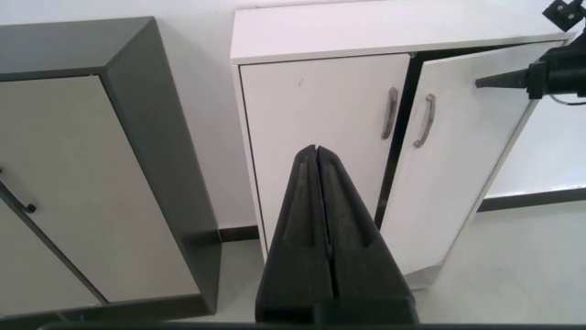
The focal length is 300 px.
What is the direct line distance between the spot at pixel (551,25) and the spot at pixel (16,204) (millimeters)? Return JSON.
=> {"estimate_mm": 977}
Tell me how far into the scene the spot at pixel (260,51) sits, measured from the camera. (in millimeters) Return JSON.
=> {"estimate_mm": 433}
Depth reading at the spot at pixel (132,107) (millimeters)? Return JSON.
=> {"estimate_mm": 486}
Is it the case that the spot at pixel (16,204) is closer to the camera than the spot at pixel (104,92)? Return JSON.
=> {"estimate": false}
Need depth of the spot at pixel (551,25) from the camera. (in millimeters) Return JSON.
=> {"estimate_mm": 473}
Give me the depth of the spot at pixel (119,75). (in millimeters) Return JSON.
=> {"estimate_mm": 454}
